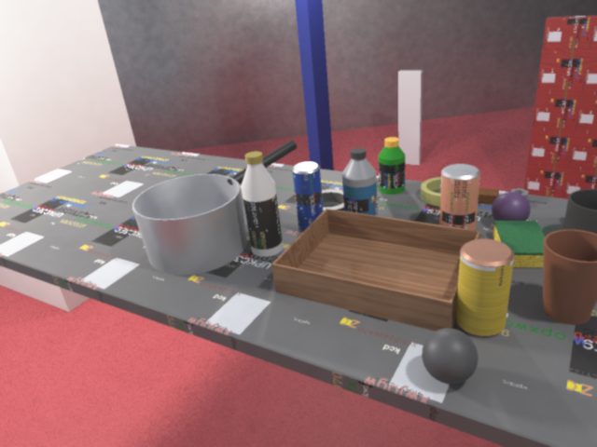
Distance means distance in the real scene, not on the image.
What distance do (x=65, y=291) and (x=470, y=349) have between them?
2.018m

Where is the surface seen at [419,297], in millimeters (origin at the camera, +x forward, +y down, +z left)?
(678, 103, -167)

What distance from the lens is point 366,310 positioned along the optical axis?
0.736 meters

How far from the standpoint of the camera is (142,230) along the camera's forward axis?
87.8cm

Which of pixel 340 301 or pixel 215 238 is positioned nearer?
pixel 340 301

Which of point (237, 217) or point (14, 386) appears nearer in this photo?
point (237, 217)

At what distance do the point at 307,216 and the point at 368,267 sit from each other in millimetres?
177

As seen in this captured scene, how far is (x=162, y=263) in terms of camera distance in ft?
2.906

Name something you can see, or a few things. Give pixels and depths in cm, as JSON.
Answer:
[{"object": "bottle", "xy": [261, 208], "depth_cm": 86.7}, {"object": "ball", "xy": [510, 207], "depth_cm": 88.2}, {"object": "cup", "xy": [570, 276], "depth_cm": 63.5}, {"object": "pot", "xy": [198, 233], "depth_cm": 84.8}]

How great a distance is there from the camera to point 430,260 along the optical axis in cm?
84.5

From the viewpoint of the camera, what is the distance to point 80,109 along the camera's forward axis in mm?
2085

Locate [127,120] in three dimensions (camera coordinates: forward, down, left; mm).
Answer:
(2304, -485, 806)

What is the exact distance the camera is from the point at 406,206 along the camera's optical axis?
3.410 ft

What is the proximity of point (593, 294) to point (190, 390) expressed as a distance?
4.621 feet

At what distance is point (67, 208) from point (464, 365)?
101.5 cm

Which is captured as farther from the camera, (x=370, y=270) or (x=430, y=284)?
(x=370, y=270)

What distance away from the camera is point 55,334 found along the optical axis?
6.797 ft

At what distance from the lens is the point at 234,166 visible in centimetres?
135.2
